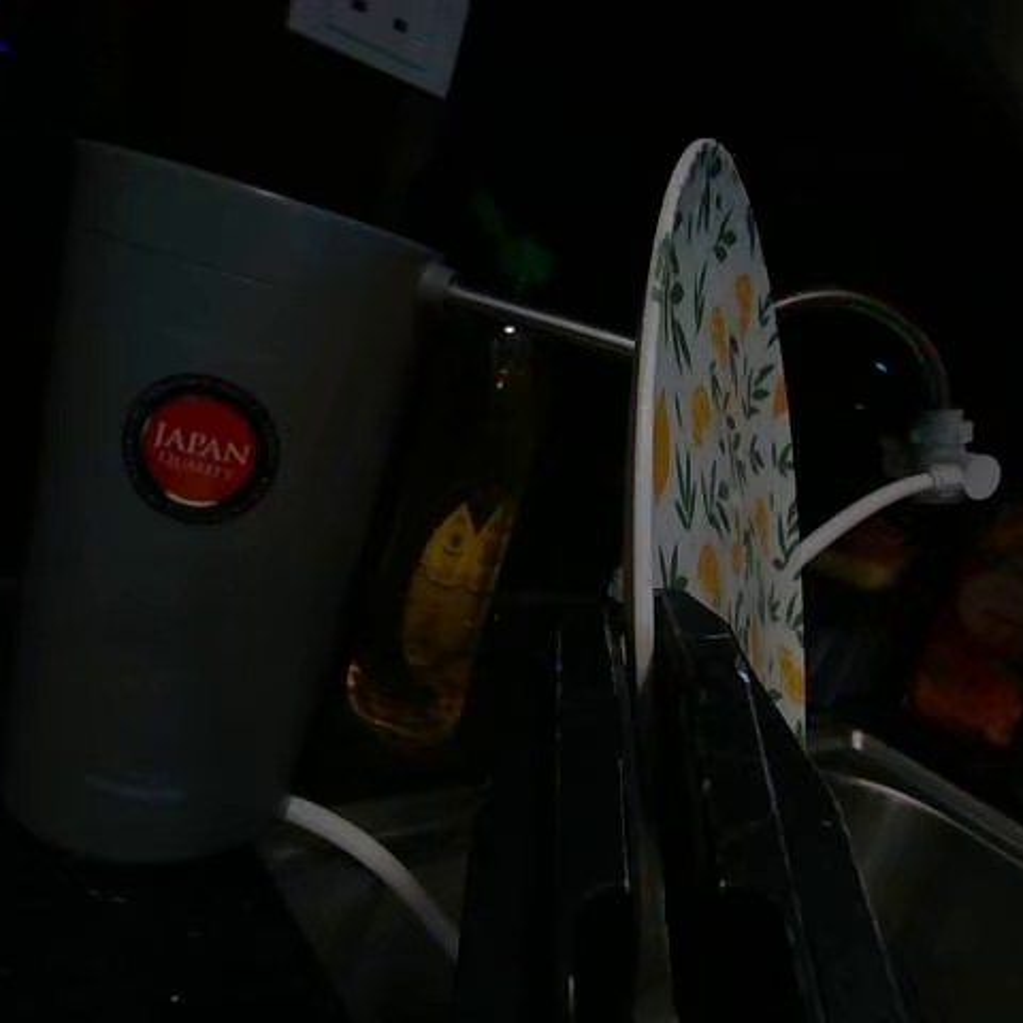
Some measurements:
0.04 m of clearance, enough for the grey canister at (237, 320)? no
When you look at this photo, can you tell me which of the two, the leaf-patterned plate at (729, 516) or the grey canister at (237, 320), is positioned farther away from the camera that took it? grey canister
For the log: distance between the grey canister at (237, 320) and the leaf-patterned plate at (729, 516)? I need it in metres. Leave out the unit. 0.169
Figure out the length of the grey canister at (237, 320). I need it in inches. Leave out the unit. 9.1
